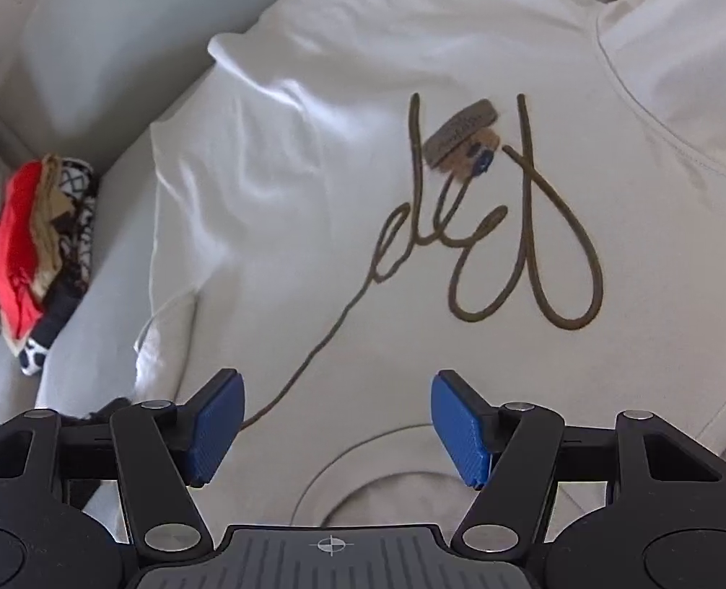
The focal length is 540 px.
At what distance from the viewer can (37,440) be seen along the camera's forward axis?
0.074 m

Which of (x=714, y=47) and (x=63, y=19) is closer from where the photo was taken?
(x=714, y=47)

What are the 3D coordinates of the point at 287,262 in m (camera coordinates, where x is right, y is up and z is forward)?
(-0.049, 0.021, 0.347)

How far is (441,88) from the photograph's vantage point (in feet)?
1.018

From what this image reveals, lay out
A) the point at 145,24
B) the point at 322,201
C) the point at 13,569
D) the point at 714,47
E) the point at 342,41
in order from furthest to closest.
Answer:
the point at 145,24, the point at 342,41, the point at 322,201, the point at 714,47, the point at 13,569

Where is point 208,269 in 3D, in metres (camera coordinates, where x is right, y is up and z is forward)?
(-0.124, 0.020, 0.419)

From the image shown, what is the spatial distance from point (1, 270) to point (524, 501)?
2.428ft

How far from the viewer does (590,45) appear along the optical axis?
0.773 ft

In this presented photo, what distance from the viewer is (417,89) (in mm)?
326

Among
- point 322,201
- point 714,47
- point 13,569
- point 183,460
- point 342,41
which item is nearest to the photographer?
point 13,569

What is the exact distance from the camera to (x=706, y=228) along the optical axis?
0.568ft

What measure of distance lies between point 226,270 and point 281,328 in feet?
0.324

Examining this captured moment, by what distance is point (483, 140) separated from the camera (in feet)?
0.871

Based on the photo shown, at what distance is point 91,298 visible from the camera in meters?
0.599

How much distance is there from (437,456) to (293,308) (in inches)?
5.74

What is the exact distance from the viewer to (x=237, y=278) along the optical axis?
381mm

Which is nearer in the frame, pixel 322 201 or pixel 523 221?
pixel 523 221

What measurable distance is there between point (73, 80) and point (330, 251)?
0.610 meters

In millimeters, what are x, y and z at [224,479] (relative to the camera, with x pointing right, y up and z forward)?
(-81, -111, 299)

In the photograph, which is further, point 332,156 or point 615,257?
point 332,156

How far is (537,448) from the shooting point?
0.268 feet

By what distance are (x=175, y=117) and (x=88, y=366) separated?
0.999 ft

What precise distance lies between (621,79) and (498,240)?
9.8 cm
